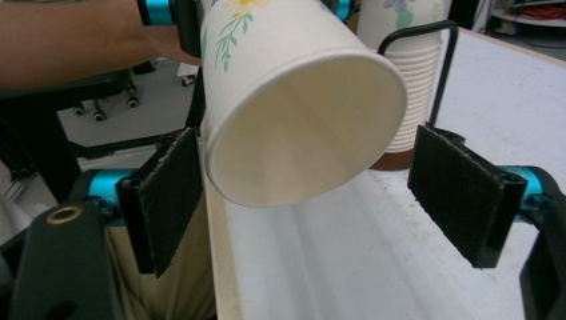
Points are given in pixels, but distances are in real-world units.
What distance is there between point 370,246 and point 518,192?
16.3 cm

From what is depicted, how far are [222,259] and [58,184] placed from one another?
0.398m

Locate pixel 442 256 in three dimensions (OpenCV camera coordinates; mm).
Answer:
(114, 70, 206)

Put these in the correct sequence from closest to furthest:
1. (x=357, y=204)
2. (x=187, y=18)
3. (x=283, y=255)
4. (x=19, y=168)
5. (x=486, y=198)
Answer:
(x=486, y=198) < (x=187, y=18) < (x=283, y=255) < (x=357, y=204) < (x=19, y=168)

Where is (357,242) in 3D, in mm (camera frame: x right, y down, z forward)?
(57, 63, 222)

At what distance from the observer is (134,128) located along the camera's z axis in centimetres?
163.4

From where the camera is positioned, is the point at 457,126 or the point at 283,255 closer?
the point at 283,255

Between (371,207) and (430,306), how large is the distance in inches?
3.36

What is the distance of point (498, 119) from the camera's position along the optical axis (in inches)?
12.98

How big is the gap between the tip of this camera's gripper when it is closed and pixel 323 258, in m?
0.123

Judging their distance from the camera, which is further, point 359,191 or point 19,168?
point 19,168

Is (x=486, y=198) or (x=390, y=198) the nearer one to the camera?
(x=486, y=198)

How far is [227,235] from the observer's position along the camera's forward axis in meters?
0.239

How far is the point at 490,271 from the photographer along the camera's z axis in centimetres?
19.5

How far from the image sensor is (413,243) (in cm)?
21.6

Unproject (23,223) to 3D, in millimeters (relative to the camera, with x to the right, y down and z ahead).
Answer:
(-253, 62, 281)

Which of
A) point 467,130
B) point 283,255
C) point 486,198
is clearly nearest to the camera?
point 486,198

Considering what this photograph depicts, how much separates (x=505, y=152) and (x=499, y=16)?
2.747 metres

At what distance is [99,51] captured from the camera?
0.917ft

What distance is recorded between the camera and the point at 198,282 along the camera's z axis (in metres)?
0.359

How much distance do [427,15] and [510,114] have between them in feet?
0.694

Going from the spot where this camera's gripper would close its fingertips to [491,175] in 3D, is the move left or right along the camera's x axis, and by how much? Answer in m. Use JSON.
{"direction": "right", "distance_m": 0.041}

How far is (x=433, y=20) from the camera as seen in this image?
8.40 inches

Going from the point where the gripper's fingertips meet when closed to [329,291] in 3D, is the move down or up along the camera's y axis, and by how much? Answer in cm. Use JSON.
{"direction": "down", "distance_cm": 8.2}

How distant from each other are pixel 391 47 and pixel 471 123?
17.5cm

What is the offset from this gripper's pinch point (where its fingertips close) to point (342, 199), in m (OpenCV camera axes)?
(0.044, 0.029, 0.145)

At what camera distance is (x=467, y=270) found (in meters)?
0.197
